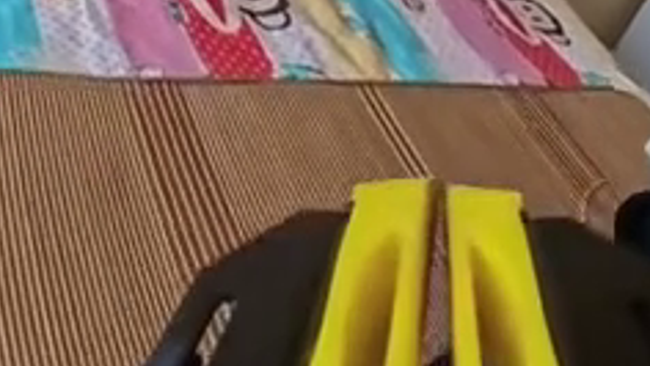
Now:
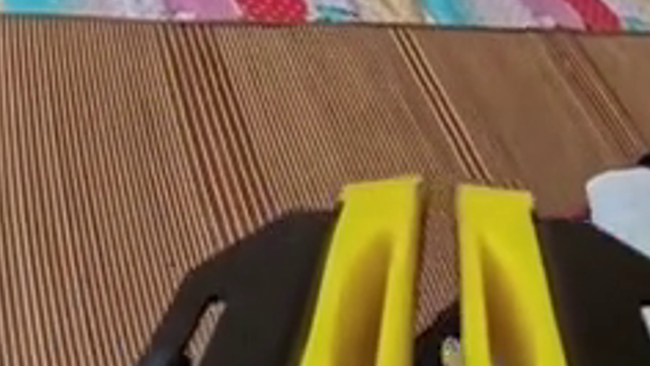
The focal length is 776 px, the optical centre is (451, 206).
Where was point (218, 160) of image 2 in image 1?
[191, 215]
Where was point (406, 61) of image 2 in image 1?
[373, 117]
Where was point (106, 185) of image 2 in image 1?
[75, 239]
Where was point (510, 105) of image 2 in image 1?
[479, 157]
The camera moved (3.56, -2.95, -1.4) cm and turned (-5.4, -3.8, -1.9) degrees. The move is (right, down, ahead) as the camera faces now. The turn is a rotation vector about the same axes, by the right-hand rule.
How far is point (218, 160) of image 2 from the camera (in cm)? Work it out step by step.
In image 1: (191, 215)
Lens distortion: too large to triangulate
Depth by eye ~ 95.3 cm
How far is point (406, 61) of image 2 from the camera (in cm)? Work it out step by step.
In image 1: (373, 117)
Lens distortion: small
Without the rotation = (373, 117) rotated by (5.4, 3.8, 1.9) degrees = (428, 41)
Disparity in x = 428 - 406 = 22 px
Pixels from centre = 428 - 451 = -23 px
Depth = (focal length * move right - pixels from centre * move ahead) / disparity = (776 * 3.56 - (-23) * (-1.4)) / 22 = (2762.56 - 32.2) / 22 = 2730.36 / 22 = 124.1 cm
